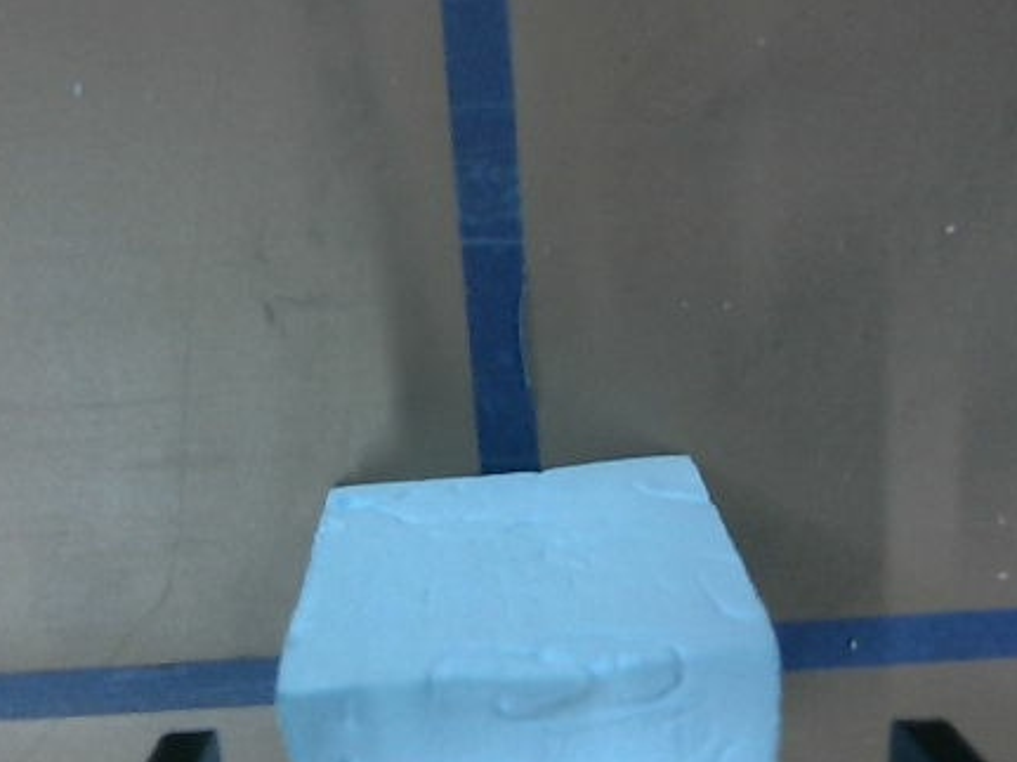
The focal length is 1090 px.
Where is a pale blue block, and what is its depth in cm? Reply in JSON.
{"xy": [527, 671], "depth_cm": 12.6}
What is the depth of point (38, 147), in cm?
16.7
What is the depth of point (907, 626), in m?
0.190
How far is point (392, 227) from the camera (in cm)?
17.0
